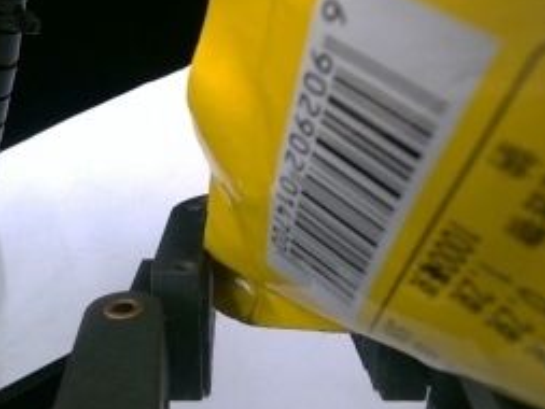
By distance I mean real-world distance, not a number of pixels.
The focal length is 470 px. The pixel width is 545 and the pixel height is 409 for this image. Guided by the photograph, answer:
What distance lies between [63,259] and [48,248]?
0.74 inches

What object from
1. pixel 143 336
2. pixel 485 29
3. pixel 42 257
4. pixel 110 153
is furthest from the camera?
pixel 110 153

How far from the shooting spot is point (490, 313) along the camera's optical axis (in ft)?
0.170

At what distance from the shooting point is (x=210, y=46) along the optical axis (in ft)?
0.237

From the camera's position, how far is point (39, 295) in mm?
279

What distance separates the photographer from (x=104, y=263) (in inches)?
11.34

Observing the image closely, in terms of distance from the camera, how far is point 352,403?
0.206 metres

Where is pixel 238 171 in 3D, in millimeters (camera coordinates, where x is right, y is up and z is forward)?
(-5, 5, 66)

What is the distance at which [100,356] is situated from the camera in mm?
60

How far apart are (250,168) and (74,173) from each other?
332mm

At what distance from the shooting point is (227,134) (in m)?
0.071

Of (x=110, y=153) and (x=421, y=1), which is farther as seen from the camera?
(x=110, y=153)

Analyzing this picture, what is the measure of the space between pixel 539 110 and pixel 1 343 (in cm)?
29.8

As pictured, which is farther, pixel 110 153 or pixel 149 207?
pixel 110 153

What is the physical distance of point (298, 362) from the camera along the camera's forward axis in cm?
22.3

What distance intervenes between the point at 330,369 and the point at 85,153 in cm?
26.5

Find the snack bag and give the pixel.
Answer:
(474,168)

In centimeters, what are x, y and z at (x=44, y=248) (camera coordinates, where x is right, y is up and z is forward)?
(-15.5, -3.0, 30.7)
